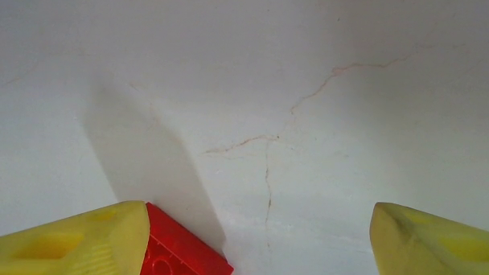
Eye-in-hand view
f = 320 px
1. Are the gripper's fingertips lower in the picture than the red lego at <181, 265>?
no
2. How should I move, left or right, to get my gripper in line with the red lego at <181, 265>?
left
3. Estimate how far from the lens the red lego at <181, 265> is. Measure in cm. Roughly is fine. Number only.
16
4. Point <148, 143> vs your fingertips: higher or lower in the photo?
higher
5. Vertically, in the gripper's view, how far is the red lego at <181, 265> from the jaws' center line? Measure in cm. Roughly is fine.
8 down
